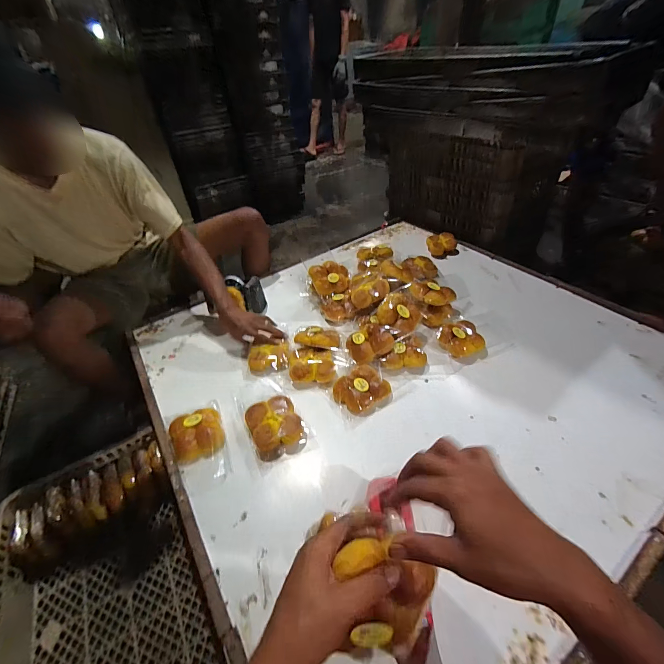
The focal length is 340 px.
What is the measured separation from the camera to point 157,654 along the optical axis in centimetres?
68.1

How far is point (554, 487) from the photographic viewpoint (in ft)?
2.077

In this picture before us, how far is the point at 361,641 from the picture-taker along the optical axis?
30.8cm

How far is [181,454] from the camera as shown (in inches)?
27.33

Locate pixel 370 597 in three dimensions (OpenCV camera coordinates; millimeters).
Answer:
(32, 224, 285)

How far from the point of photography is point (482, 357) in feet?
2.891

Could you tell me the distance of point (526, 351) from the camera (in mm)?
897

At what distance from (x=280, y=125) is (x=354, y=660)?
95.18 inches

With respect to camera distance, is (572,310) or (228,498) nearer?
(228,498)

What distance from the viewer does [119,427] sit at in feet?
3.980

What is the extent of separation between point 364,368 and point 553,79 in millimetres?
895

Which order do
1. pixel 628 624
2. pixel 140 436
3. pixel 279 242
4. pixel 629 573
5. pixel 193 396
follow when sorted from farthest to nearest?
pixel 279 242 → pixel 140 436 → pixel 193 396 → pixel 629 573 → pixel 628 624

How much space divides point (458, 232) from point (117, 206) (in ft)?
3.876

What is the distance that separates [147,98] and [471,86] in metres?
1.518

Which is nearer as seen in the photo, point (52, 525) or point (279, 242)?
point (52, 525)

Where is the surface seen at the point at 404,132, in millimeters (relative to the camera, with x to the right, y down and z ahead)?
(285, -780, 1327)

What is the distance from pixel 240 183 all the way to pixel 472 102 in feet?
4.973

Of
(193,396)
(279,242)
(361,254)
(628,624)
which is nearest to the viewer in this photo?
(628,624)

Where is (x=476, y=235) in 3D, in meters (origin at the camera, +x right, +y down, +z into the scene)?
(0.549, -0.366, 1.292)

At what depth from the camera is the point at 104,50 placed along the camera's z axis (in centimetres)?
147.5

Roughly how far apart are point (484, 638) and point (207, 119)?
2.332m

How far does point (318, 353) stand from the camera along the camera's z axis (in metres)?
0.894

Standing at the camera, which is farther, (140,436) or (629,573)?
(140,436)
